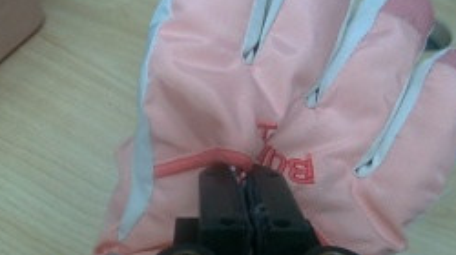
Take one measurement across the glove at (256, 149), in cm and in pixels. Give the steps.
Real size ≈ 9.6 cm
Edges: (140, 110), (425, 206)
Apparent size = √((425 − 140)² + (206 − 110)²) = 301 px
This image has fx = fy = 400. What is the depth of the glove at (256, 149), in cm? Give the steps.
Distance from the camera = focal length × real size ÷ apparent size = 400 × 9.6 ÷ 301 = 12.8 cm
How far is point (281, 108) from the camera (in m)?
0.124
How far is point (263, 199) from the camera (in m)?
0.088
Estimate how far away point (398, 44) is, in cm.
12.7
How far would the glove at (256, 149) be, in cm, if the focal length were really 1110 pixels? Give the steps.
Distance from the camera = focal length × real size ÷ apparent size = 1110 × 9.6 ÷ 301 = 35.4 cm
